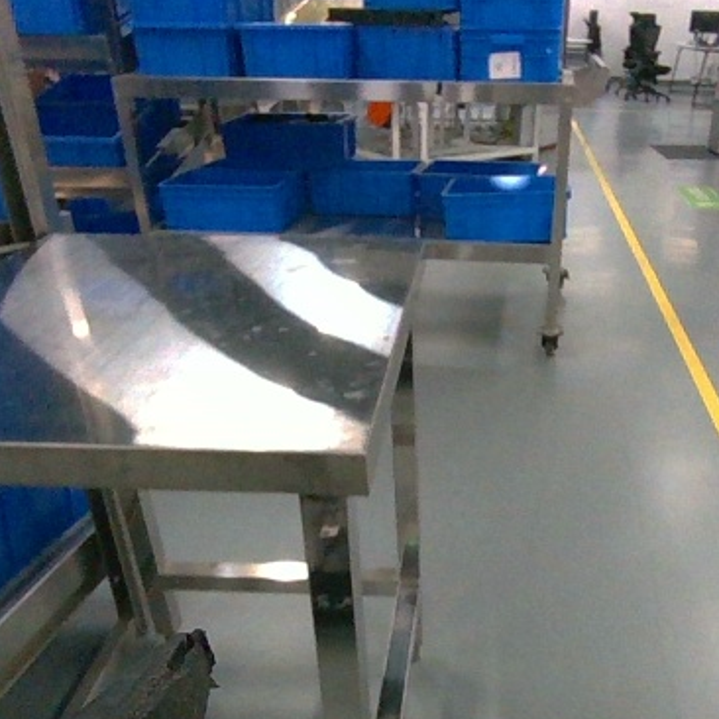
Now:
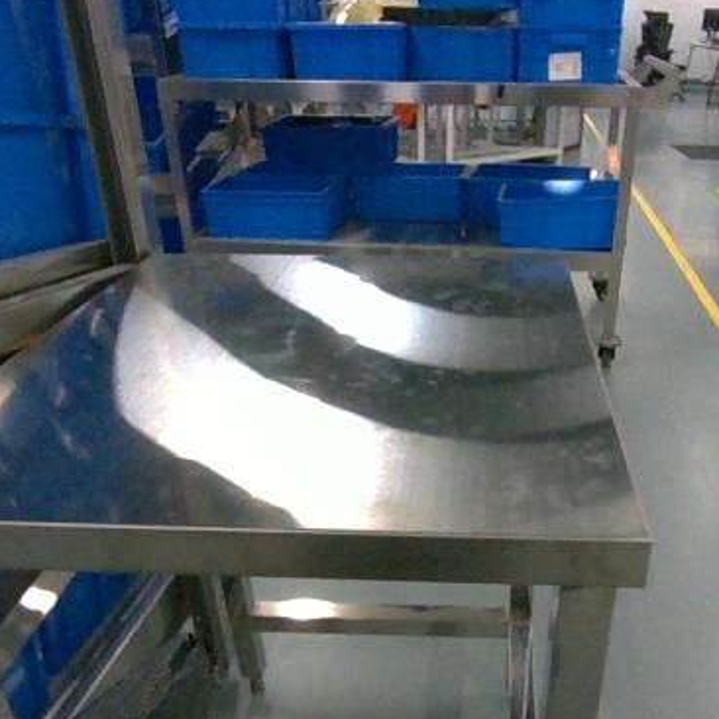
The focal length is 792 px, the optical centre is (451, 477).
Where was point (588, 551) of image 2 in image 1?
[318, 464]
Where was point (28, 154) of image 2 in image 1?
out of view
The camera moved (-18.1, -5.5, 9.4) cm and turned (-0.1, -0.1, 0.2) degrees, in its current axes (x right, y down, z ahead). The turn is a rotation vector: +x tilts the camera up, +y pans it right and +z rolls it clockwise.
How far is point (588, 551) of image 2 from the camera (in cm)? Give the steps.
In image 1: (318, 464)
Lens distortion: small
With the camera's turn undone = (318, 464) rotated by (0.1, 0.1, -0.2) degrees = (319, 463)
Disparity in x = 319 - 588 = -269 px
Pixels from centre = 319 - 451 = -132 px
Depth = (focal length · move right - pixels from centre · move ahead) / disparity = (792 · (-18.1) - (-132) · 9.4) / (-269) = (-14335.2 - (-1240.8)) / (-269) = -13094.4 / (-269) = 48.7 cm
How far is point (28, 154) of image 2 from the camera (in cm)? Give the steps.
In image 1: out of view, so can't triangulate
Estimated depth ≈ 89.6 cm
